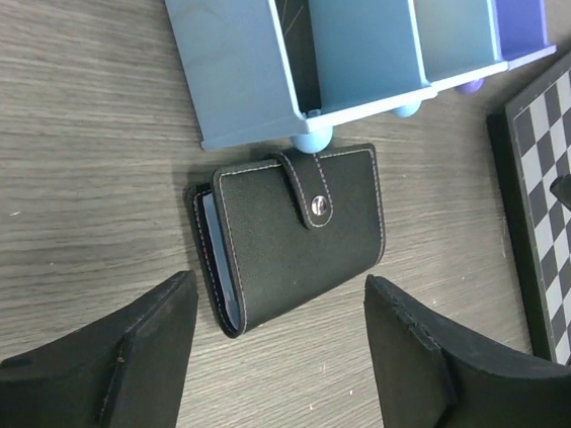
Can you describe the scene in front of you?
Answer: A dark wallet-like case with a snap strap lies on a wood-grain surface between two black gripper fingers. Above it is part of a blue and purple object with open compartments and small rounded knobs. On the right is a black-edged item with a checkered pattern.
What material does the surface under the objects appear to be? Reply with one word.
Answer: Wood
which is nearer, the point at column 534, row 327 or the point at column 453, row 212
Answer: the point at column 453, row 212
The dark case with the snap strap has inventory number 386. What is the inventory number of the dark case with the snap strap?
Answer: Its inventory number is 386.
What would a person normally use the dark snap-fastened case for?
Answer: Holding cards or money
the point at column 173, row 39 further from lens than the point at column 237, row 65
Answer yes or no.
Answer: yes
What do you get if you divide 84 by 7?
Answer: It's 12
